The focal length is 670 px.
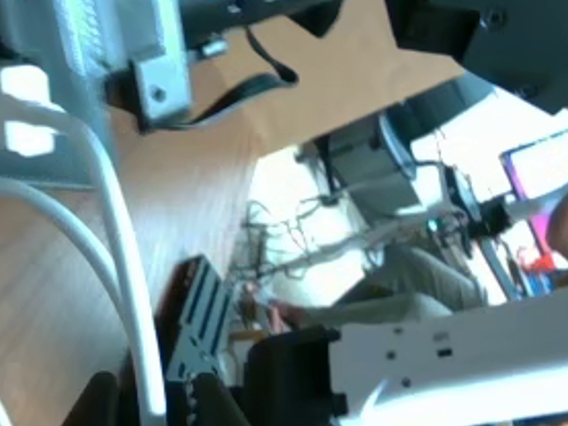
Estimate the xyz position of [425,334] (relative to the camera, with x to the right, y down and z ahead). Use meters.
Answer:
(0.078, 0.069, 0.406)

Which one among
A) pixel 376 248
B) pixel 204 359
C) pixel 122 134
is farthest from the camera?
pixel 376 248

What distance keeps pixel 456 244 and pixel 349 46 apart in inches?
74.61

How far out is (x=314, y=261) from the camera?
323.8cm

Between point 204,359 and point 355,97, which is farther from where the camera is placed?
point 355,97

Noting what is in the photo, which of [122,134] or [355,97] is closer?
[122,134]

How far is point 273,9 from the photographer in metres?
0.194

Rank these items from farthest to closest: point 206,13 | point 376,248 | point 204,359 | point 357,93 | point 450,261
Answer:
1. point 376,248
2. point 450,261
3. point 357,93
4. point 204,359
5. point 206,13

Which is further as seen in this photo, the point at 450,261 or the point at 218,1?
the point at 450,261

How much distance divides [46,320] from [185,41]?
1.058 feet

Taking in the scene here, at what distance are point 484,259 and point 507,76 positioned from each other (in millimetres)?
2575

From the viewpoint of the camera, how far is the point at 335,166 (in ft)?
13.150

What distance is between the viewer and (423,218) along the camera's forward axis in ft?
9.316

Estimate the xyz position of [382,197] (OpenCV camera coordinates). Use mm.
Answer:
(510, -89, 3779)

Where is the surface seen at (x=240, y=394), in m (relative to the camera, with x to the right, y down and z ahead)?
(-0.029, 0.116, 0.436)

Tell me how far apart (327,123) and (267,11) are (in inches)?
30.37

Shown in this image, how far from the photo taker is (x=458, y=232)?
2.674 meters

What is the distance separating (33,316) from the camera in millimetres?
434

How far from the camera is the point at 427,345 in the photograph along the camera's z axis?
1.316 feet

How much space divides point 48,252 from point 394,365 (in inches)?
9.76

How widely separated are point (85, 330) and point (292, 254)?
2.822m

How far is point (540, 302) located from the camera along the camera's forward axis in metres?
0.395

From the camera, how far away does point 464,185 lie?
281.6cm
